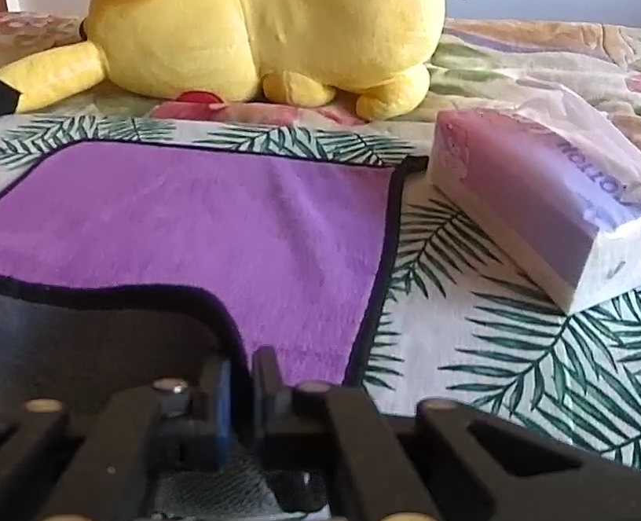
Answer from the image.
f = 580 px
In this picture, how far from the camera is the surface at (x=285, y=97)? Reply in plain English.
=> Judging by eye, the surface at (x=285, y=97) is 56.4 centimeters from the camera.
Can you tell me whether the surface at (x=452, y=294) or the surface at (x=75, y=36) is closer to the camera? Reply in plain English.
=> Comparing the surface at (x=452, y=294) with the surface at (x=75, y=36), the nearer to the camera is the surface at (x=452, y=294).
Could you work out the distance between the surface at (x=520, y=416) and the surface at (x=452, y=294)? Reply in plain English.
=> The estimated distance from the surface at (x=452, y=294) to the surface at (x=520, y=416) is 8.7 centimeters.
